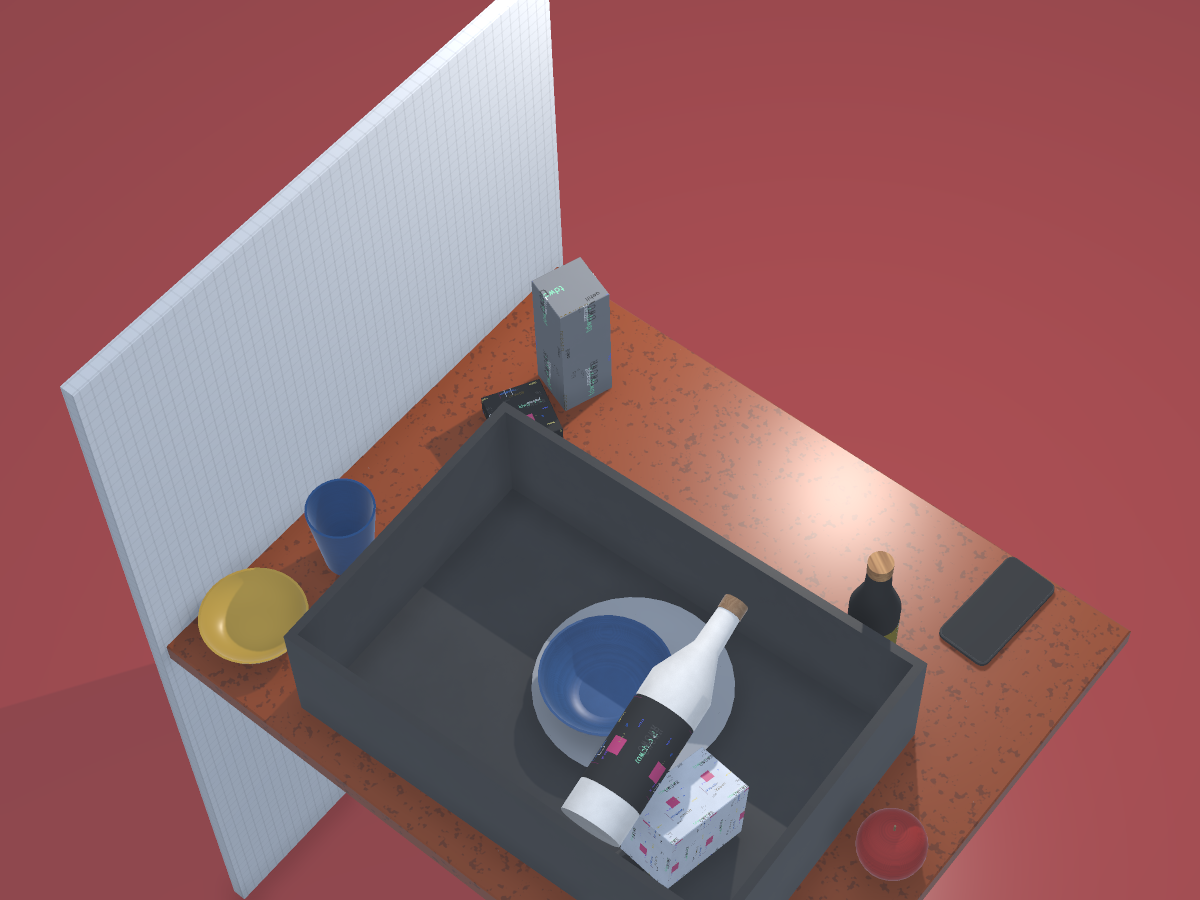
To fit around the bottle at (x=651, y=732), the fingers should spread seven centimetres.
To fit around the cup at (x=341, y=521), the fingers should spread nine centimetres.
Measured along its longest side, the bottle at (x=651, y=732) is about thirty-one centimetres.
